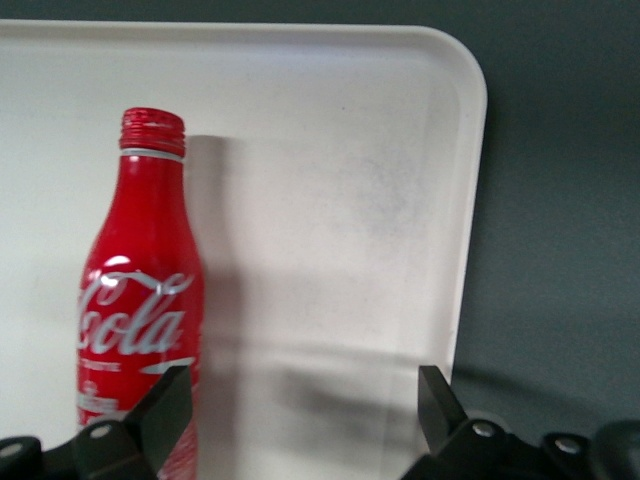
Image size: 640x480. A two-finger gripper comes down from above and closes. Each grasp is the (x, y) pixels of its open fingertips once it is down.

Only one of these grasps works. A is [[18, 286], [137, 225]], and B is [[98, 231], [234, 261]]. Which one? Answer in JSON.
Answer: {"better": "B", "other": "finger_hits_object"}

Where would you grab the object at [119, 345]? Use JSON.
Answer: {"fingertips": [[92, 238], [237, 259]]}

